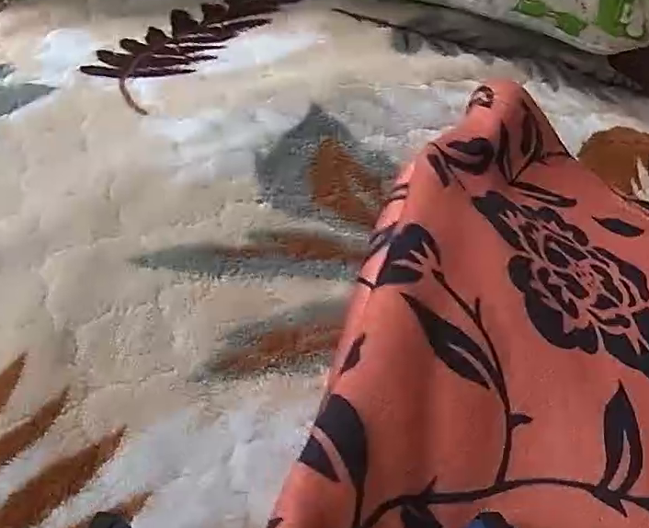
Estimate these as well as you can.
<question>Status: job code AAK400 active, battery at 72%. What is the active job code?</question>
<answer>The active job code is AAK400.</answer>
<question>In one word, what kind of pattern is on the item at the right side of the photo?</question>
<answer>Floral</answer>
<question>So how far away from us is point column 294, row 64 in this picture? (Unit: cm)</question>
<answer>27.1 centimetres</answer>
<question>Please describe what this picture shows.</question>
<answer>An orange cloth printed with dark flowers and leaves is raised into a peak on top of a soft cream blanket with grey and brown leaf shapes.</answer>
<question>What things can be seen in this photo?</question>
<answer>There is an orange cloth with dark flowers, a cream blanket with leaf designs, and part of a white and green item at the top right.</answer>
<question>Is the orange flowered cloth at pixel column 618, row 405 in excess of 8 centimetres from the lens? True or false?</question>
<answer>true</answer>
